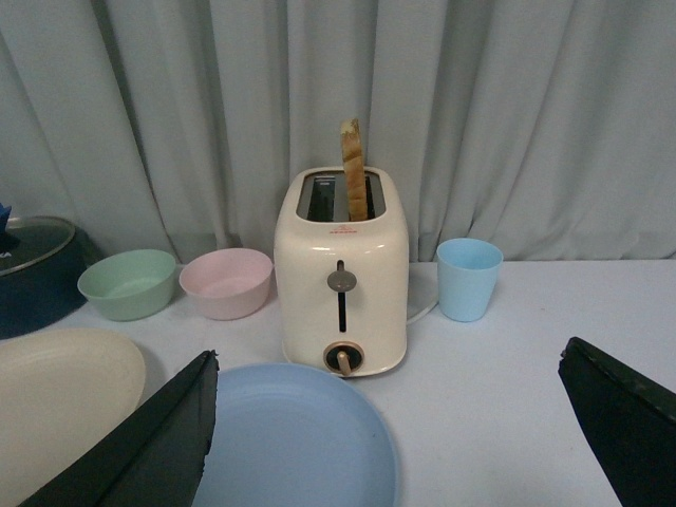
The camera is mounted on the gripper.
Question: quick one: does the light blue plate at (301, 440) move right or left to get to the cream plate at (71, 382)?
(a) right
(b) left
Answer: (b) left

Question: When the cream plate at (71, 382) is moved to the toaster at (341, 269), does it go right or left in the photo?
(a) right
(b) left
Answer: (a) right

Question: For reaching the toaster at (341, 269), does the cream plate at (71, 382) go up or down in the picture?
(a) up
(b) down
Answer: (a) up

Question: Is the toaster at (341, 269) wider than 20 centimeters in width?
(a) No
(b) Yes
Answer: (a) No

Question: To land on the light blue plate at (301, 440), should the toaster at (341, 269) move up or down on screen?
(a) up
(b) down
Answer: (b) down

